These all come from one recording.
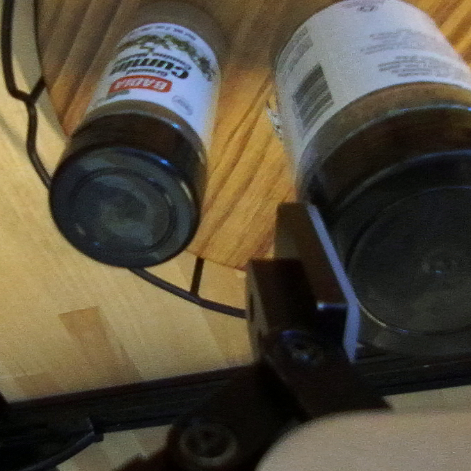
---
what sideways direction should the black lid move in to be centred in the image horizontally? right
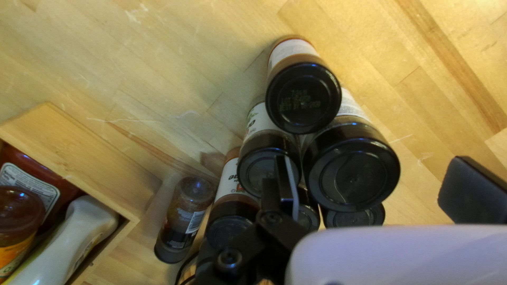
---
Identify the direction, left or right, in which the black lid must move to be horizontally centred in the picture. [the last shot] left
